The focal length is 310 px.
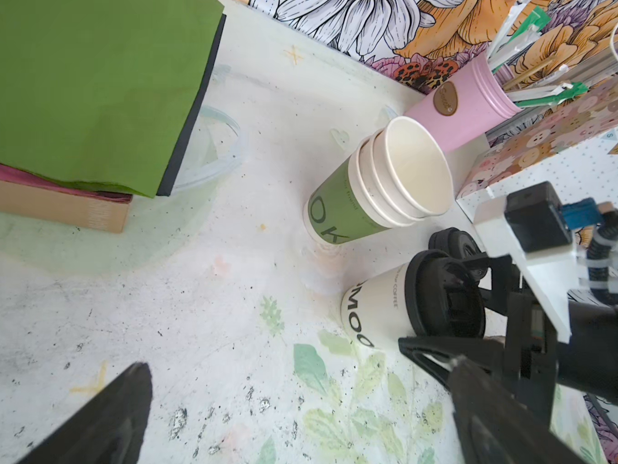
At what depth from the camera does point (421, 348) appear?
0.25 metres

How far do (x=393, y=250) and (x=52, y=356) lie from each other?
14.54 inches

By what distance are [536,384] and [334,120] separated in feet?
1.19

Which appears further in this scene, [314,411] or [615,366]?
[314,411]

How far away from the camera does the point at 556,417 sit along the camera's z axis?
1.780ft

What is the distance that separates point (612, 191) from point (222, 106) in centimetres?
54.5

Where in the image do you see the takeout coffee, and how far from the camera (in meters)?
(378,308), 0.292 meters

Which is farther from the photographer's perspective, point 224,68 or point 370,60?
point 370,60

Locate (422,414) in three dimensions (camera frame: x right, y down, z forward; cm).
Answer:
(13.1, 19.5, 37.6)

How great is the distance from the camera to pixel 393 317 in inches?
10.90

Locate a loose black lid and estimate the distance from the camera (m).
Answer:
[452,241], 0.465 m

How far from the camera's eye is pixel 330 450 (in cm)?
29.9

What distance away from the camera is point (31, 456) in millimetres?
63

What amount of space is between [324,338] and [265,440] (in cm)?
9.8

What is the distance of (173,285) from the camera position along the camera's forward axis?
26.1 cm

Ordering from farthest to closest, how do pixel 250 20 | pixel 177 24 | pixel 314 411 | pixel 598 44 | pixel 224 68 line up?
pixel 598 44, pixel 250 20, pixel 224 68, pixel 314 411, pixel 177 24

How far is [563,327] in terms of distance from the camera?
0.20 meters

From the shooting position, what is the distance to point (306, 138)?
0.40 metres

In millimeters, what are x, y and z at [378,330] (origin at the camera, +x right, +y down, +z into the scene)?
(65, 84, 297)
